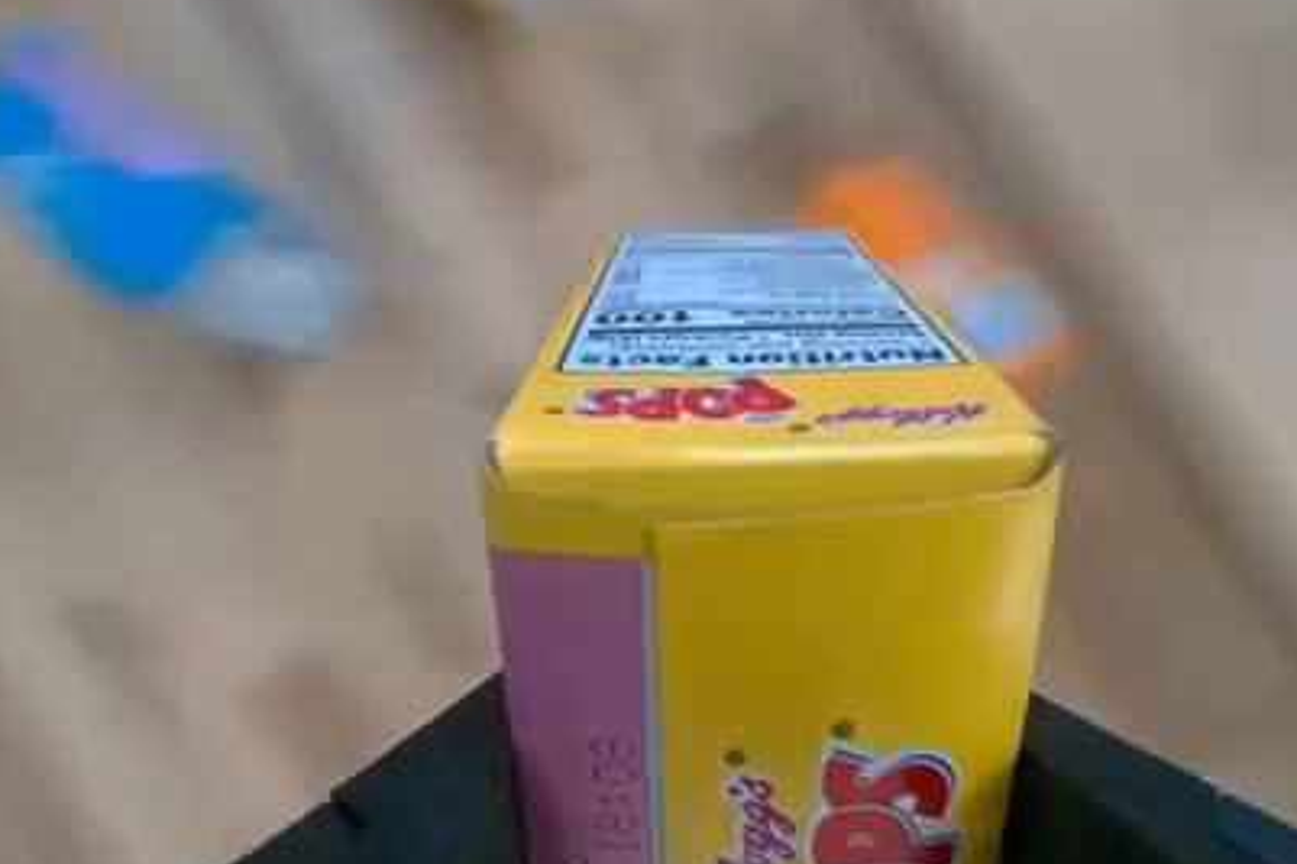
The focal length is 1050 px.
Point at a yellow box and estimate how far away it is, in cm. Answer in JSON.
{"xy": [774, 467], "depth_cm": 8.1}
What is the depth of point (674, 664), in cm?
8.5
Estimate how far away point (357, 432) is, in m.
0.404
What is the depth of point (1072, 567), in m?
0.388
